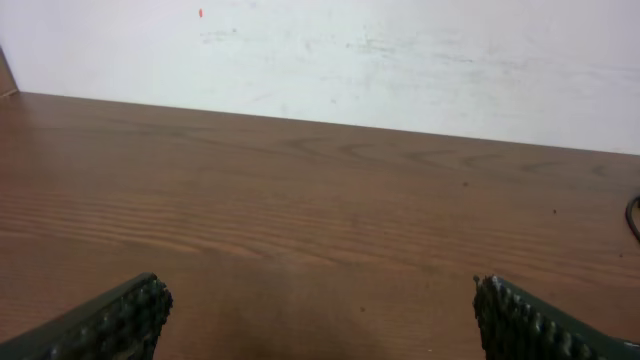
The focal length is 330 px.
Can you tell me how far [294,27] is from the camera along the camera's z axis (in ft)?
1.727

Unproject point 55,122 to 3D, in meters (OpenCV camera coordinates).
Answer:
(-0.422, -0.090, 0.507)

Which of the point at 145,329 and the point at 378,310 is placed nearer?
the point at 145,329

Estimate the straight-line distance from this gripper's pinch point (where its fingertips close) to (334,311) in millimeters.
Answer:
200

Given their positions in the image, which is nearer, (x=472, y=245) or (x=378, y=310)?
(x=378, y=310)

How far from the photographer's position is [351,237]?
358mm

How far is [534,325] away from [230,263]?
279mm

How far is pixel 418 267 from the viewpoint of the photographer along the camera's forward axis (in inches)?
13.02

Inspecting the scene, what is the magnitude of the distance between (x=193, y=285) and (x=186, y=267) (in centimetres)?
2.3

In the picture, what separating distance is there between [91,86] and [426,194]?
0.604 meters

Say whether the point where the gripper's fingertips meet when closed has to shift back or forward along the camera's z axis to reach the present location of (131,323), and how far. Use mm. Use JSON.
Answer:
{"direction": "back", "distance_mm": 17}

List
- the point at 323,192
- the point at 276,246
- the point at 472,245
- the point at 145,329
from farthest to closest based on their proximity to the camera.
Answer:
the point at 323,192, the point at 472,245, the point at 276,246, the point at 145,329

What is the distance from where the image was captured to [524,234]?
1.284ft

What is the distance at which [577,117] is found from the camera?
60.9cm

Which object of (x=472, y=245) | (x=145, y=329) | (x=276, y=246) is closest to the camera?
(x=145, y=329)

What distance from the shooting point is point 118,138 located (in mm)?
485

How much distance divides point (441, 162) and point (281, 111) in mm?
295

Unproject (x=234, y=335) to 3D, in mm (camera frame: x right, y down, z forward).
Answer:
(-69, 121, 251)

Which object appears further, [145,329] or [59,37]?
[59,37]

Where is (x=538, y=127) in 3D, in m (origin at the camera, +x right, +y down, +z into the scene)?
(0.415, -0.101, 0.619)

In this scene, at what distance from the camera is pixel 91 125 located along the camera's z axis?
1.680ft

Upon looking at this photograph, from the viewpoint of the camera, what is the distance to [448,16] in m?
0.518

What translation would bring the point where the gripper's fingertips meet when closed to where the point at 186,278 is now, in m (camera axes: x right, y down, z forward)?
(-0.122, 0.055, 0.196)

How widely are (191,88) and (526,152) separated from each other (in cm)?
61.6

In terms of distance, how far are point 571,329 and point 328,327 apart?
22.4 cm

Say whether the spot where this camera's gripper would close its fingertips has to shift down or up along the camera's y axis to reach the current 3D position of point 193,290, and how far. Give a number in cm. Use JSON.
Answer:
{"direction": "down", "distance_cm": 6.3}

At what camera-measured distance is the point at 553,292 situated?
319mm
